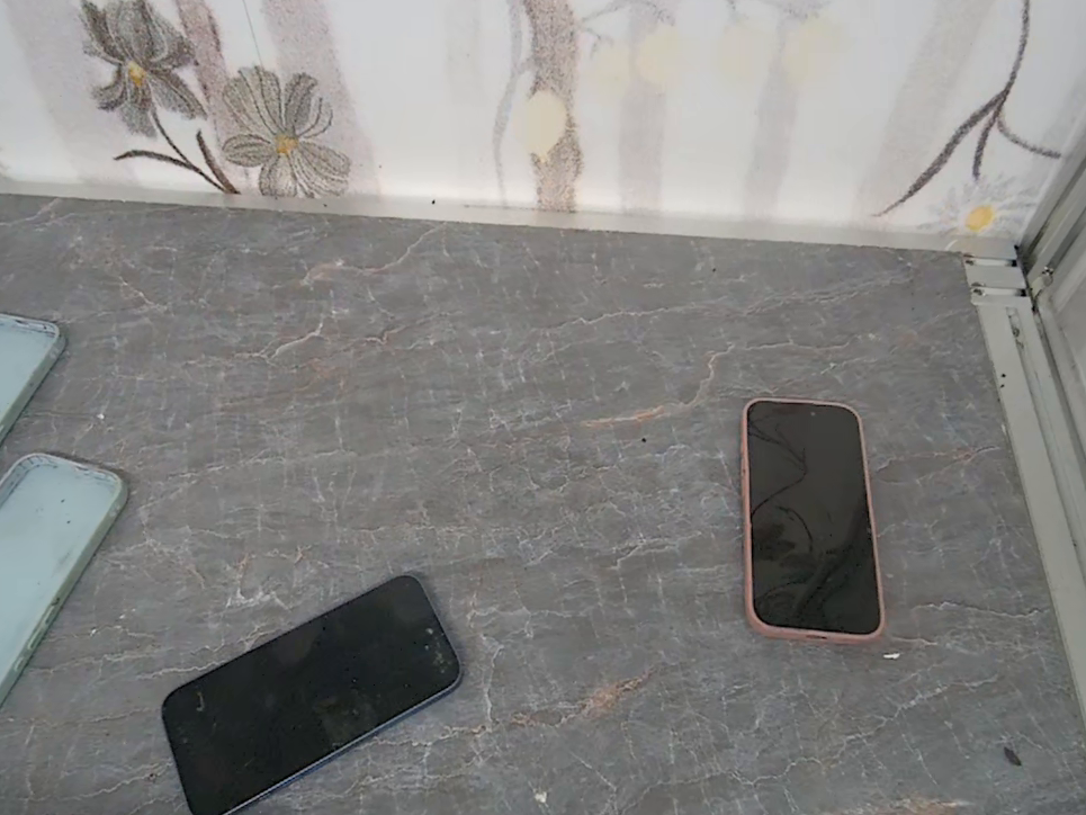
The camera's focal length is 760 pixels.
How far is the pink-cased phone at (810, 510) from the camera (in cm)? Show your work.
True span ~ 14.7 cm
Edge pixels: (806, 401), (816, 636)
Span in the image = sqrt((816 - 806)**2 + (636 - 401)**2) = 235 px
Depth = focal length * true span / span in the image = 760 * 14.7 / 235 = 47.5 cm
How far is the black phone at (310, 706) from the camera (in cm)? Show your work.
True span ~ 7.1 cm
Edge pixels: (275, 636), (335, 755)
Span in the image = sqrt((335 - 275)**2 + (755 - 636)**2) = 133 px
Depth = focal length * true span / span in the image = 760 * 7.1 / 133 = 40.6 cm
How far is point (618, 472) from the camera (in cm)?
47.7
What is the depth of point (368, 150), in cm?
60.4
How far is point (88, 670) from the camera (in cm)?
41.6
